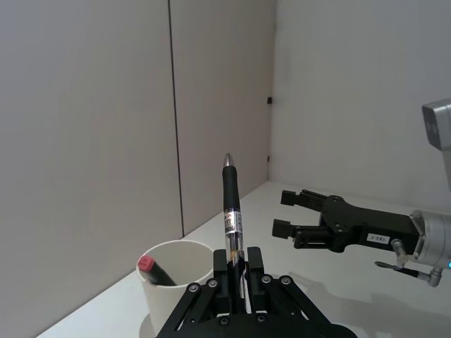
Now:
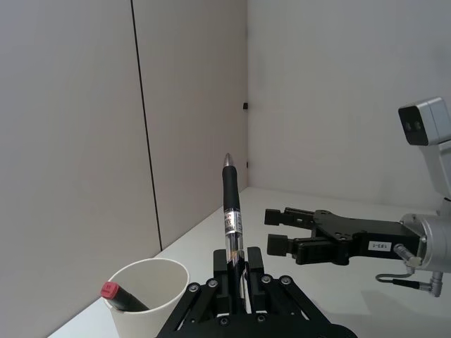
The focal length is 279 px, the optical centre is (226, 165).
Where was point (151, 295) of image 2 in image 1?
[180, 272]
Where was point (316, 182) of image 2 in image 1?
[337, 178]
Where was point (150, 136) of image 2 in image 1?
[179, 127]
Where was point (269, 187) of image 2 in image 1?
[289, 182]
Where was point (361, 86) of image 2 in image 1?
[387, 84]
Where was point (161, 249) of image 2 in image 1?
[185, 235]
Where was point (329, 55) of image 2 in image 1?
[356, 53]
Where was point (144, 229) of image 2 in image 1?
[170, 214]
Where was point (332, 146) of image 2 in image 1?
[354, 144]
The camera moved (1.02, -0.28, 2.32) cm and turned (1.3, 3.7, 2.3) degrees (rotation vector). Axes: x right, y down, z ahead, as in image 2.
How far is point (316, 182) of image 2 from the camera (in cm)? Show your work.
Match in image 1: (337, 178)
Lens distortion: small
Corrected for the turn = (337, 178) rotated by (-1.3, -3.7, -2.3) degrees = (317, 180)
Shift in y = 180 - 182 = -2 px, too small to triangulate
Estimated depth ≈ 78.7 cm
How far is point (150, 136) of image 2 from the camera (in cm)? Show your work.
Match in image 1: (179, 127)
Lens distortion: small
Corrected for the turn = (179, 127) rotated by (-1.3, -3.7, -2.3) degrees = (159, 135)
Shift in x = 159 - 150 = 9 px, too small to triangulate
Estimated depth ≈ 50.0 cm
